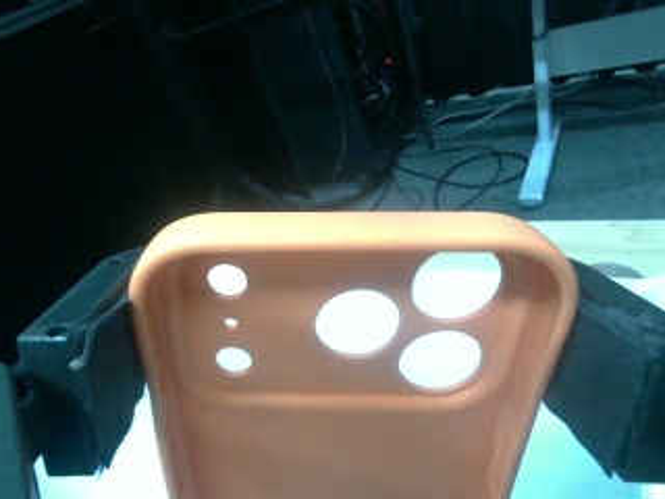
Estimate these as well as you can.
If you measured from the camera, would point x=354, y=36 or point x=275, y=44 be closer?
Of point x=354, y=36 and point x=275, y=44, the lower depth value goes to point x=275, y=44.
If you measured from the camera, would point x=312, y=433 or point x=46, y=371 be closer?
Of point x=312, y=433 and point x=46, y=371, the lower depth value goes to point x=46, y=371.
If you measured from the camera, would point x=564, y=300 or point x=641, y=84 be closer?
Of point x=564, y=300 and point x=641, y=84, the lower depth value goes to point x=564, y=300.
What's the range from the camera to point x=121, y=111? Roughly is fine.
Point x=121, y=111 has a depth from the camera of 4 feet.
